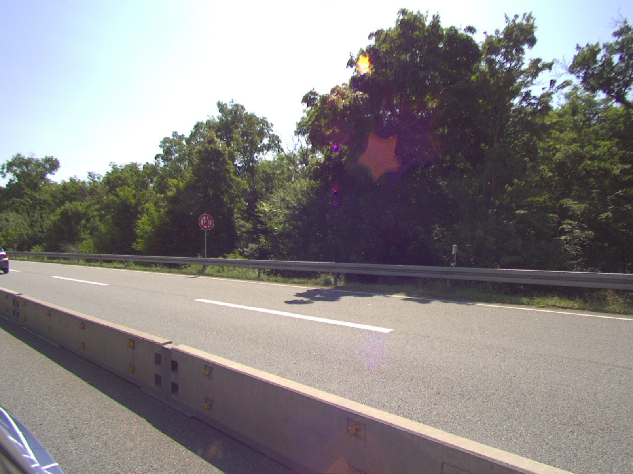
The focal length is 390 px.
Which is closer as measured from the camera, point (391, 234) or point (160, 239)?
point (391, 234)

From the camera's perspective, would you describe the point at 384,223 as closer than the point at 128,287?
No

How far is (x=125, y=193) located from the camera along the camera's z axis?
116 feet

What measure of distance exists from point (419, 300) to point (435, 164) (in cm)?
1103

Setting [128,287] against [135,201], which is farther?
[135,201]

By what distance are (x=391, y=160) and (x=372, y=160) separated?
86cm

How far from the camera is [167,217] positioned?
3000 cm

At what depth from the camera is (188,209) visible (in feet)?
98.7

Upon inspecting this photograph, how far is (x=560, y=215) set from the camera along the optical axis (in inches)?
870

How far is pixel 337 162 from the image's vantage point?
1760 centimetres

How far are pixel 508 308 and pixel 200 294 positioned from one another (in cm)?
815

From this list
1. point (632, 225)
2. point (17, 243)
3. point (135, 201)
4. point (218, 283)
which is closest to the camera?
point (218, 283)

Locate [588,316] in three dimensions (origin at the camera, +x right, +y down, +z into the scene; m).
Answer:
(5.19, 1.48, 7.35)

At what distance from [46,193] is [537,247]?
7858cm

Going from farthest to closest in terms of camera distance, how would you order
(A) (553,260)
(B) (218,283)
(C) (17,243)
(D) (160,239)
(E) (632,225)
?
(C) (17,243)
(D) (160,239)
(E) (632,225)
(B) (218,283)
(A) (553,260)

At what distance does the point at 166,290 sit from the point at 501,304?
973cm

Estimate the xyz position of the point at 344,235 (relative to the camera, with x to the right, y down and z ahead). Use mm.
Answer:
(1264, -83, 17332)

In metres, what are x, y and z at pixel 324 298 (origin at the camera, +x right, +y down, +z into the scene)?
(0.21, 1.58, 10.38)

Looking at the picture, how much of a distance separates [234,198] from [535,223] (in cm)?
2290

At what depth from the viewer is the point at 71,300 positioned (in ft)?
36.1

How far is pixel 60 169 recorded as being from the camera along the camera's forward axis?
79.3 meters

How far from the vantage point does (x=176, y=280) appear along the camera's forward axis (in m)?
16.5

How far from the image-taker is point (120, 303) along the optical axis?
1011 centimetres
